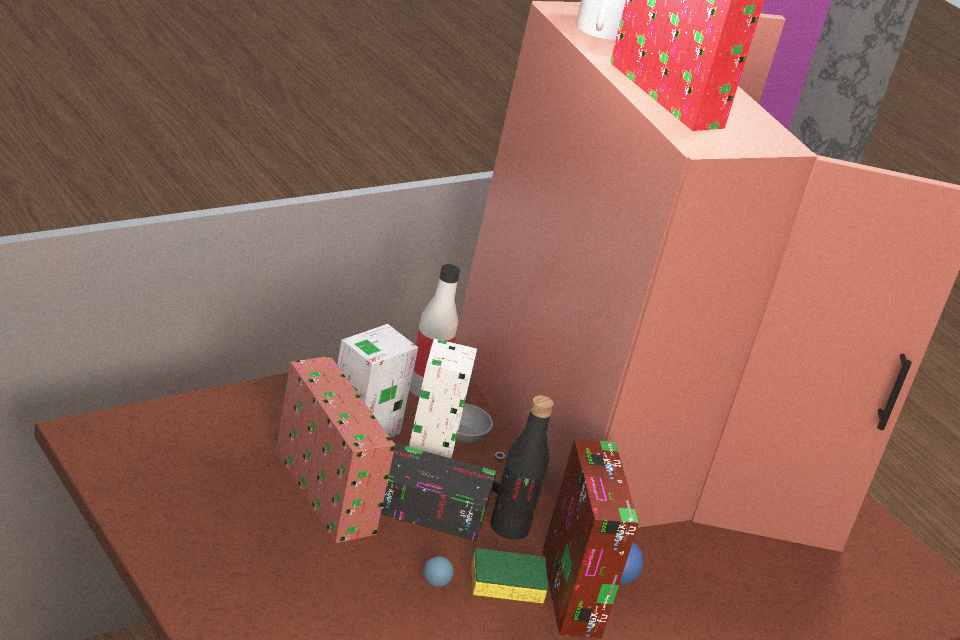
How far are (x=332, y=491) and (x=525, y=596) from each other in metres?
0.309

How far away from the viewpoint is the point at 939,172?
554.0cm

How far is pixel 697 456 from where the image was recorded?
2404 mm

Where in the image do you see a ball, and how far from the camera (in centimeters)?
[438, 571], 221.9 centimeters

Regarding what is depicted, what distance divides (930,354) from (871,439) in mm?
2205

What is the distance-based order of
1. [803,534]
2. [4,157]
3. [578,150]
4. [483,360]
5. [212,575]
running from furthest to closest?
[4,157] > [483,360] > [803,534] > [578,150] > [212,575]

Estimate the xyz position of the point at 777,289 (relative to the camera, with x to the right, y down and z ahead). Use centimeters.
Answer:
(41.7, -4.3, 225.0)

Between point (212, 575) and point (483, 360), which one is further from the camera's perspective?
point (483, 360)

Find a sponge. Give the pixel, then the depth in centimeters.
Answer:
(509, 575), 224.6 centimeters

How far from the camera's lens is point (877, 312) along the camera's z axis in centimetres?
225.9

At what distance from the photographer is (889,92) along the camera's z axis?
19.944 ft

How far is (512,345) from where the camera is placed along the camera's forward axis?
2.548 meters

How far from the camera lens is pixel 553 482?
8.047 ft

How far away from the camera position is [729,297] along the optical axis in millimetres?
2236

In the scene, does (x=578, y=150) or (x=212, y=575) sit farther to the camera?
(x=578, y=150)

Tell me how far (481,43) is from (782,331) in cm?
358.4

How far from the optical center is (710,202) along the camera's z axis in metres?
2.118

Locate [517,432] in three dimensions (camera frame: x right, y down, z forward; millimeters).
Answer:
(60, 179, 2552)

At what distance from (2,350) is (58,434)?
0.228 meters
